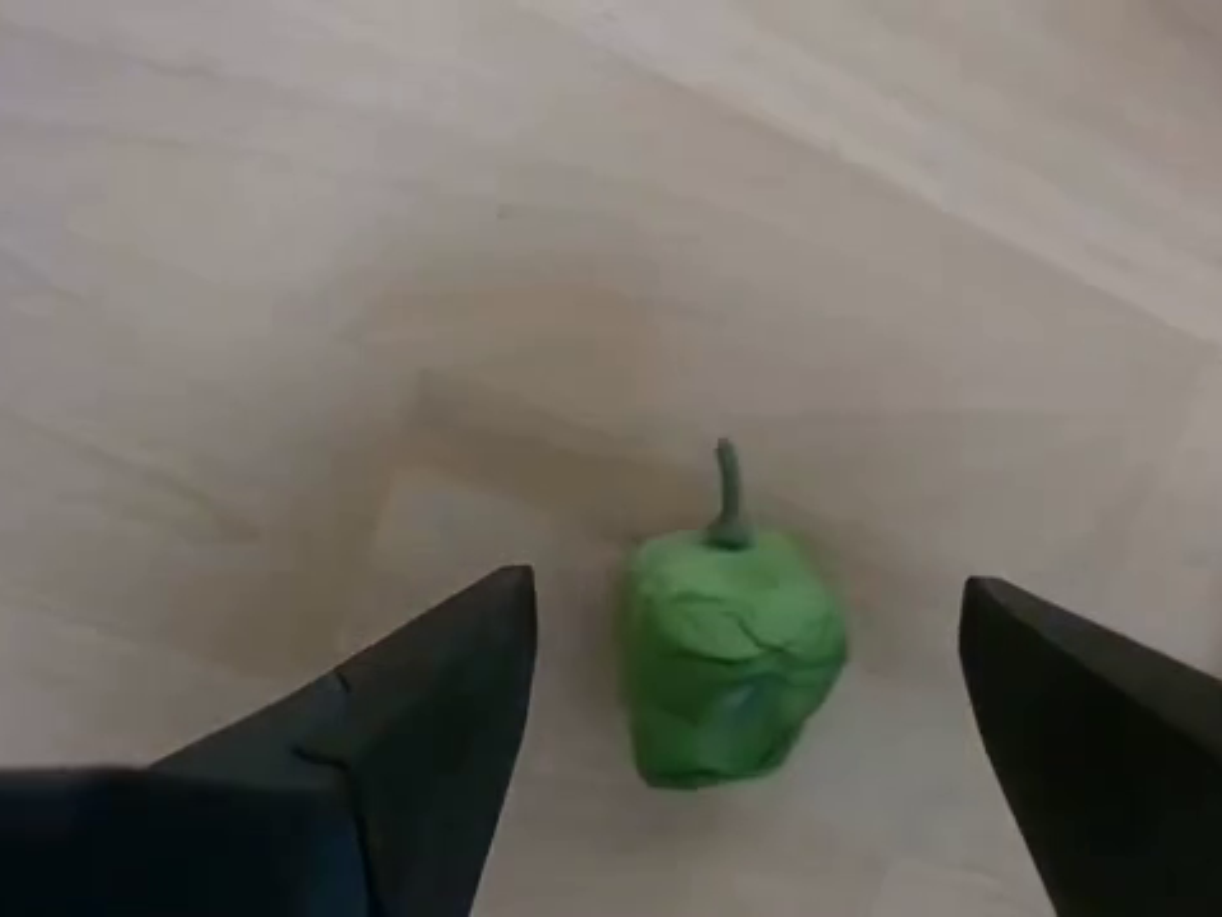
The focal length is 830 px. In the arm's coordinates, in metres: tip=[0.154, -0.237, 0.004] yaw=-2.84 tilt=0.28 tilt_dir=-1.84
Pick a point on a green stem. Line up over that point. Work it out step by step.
Green stem: at (724, 533)
Where the gripper would land: (761, 601)
Offset right in the picture ~ -0.005 m
Offset up in the picture ~ 0.009 m
Picture right, in the arm's axes = (cos(yaw), sin(yaw)) = (cos(-2.84), sin(-2.84)) = (-0.955, -0.297)
Picture up, in the arm's axes = (-sin(yaw), cos(yaw)) = (0.297, -0.955)
Move = offset right * picture right + offset up * picture up = -0.005 * (-0.955, -0.297) + 0.009 * (0.297, -0.955) = (0.007, -0.007) m
Goal = tip + move = (0.154, -0.237) + (0.007, -0.007) = (0.161, -0.244) m
Length of the move = sqrt(0.007**2 + (-0.007)**2) = 0.010 m
Already lined up (within 0.02 m)? 0.010 < 0.02, so yes
